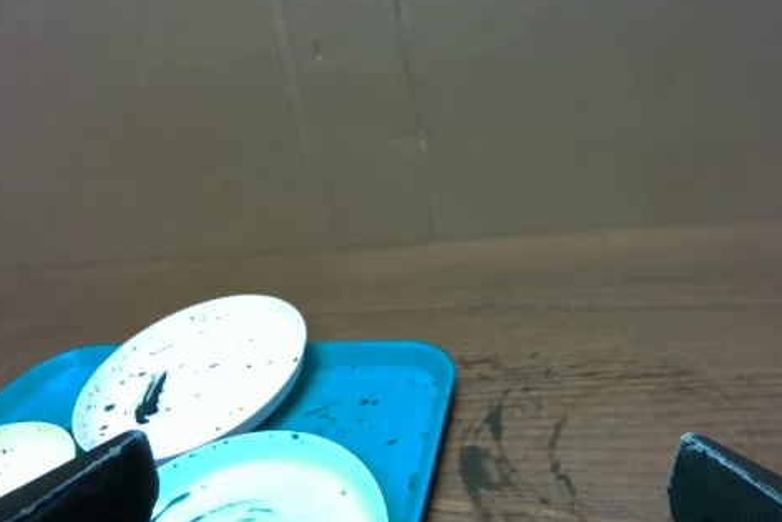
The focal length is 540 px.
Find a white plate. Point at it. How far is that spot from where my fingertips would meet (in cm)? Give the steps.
Where the fingertips would meet: at (409, 462), depth ≈ 9.5 cm
White plate: at (191, 383), depth ≈ 43.6 cm
Ahead = object depth − fingertip depth = 43.6 − 9.5 = 34.1 cm
Right of the fingertips ≈ -17.7 cm
Down from the fingertips ≈ 6.2 cm
Distance = √(ahead² + right² + down²) = √(34.1² + (-17.7)² + 6.2²) = 38.9 cm
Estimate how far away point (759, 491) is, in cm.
7.1
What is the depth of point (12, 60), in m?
0.687
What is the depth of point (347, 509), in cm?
30.4
